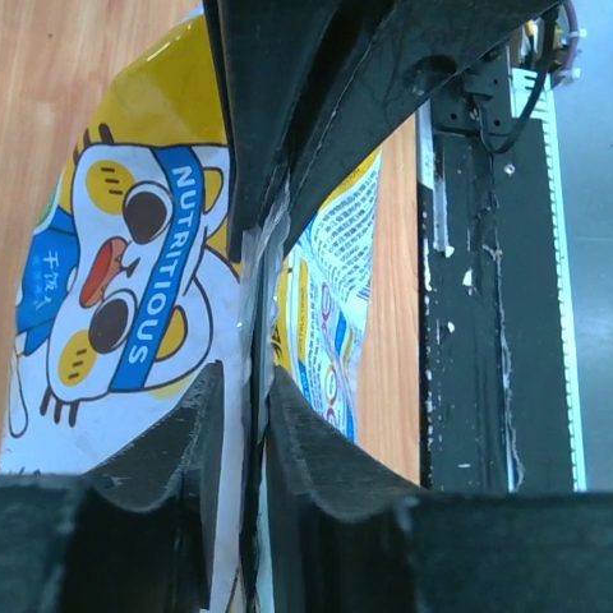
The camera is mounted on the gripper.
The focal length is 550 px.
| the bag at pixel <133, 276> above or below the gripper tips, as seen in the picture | above |
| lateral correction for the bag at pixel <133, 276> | left by 4.3 centimeters |
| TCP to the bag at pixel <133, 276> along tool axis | 6.2 centimeters |
